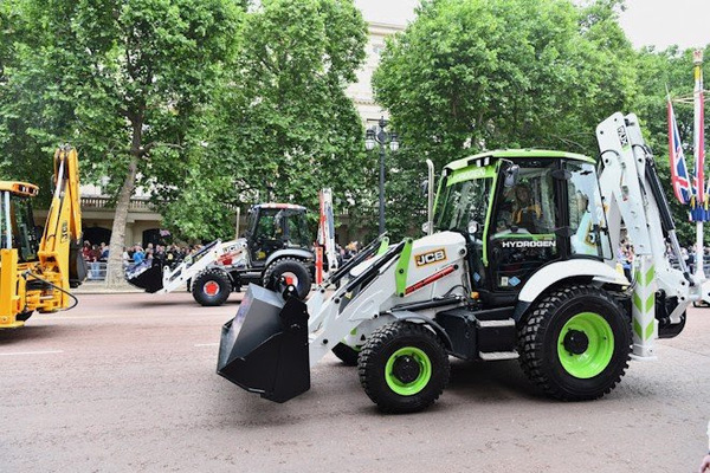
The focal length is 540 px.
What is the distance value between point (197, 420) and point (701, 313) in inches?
487

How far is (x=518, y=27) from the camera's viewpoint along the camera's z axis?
21828mm

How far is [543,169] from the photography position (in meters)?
5.89

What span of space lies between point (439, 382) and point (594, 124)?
75.7 feet

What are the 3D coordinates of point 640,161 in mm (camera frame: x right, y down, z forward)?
(3090, -812, 5875)

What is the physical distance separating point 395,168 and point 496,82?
24.9 feet

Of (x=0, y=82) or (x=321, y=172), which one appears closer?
(x=0, y=82)

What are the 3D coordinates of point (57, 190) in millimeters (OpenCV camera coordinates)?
(-5387, -825, 9836)

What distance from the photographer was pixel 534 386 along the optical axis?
5859 millimetres

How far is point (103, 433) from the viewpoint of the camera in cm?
481

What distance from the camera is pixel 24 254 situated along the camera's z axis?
9461 millimetres

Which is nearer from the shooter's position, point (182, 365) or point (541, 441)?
point (541, 441)

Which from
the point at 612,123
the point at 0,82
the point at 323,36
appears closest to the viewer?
the point at 612,123

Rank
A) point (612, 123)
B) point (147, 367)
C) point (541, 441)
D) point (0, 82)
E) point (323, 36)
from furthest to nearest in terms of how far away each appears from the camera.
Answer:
point (323, 36) > point (0, 82) > point (147, 367) > point (612, 123) > point (541, 441)

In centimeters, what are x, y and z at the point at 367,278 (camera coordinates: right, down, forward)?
(13, 44, 571)

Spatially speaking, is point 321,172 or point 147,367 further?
point 321,172

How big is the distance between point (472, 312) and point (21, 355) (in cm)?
665

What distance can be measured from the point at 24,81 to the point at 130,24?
157 inches

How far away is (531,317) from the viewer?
219 inches

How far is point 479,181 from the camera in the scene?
5.98 metres

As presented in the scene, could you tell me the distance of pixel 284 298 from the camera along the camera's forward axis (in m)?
5.22

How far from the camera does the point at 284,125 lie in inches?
942

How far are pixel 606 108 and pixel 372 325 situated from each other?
22.2m
